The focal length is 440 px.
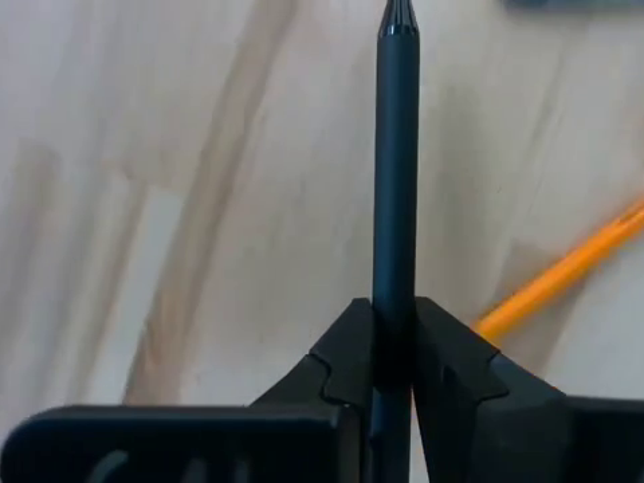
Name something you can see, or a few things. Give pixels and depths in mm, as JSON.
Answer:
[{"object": "orange pencil", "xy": [607, 242], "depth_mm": 132}, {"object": "black pen", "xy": [395, 148], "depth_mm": 89}]

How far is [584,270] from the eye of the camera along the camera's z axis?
0.132 m

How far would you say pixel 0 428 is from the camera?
0.119 m

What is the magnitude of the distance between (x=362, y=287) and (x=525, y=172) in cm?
6.1

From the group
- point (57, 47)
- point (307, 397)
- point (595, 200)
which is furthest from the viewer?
point (595, 200)

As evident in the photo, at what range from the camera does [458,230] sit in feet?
0.422

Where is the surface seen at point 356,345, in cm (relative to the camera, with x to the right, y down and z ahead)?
(0.6, 1.9, 7.8)

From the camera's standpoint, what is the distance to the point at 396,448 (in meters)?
0.090

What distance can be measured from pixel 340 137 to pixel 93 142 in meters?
0.063

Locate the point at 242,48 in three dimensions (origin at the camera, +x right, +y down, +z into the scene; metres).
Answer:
(-0.021, -0.050, 0.115)

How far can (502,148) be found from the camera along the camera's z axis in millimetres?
128

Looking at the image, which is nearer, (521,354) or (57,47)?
(57,47)

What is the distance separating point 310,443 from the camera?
35 mm

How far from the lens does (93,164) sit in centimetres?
11.4

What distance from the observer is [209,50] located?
0.115 m

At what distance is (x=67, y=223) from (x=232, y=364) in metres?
0.057

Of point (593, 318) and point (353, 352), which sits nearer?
point (353, 352)

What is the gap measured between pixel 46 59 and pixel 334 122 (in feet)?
0.237
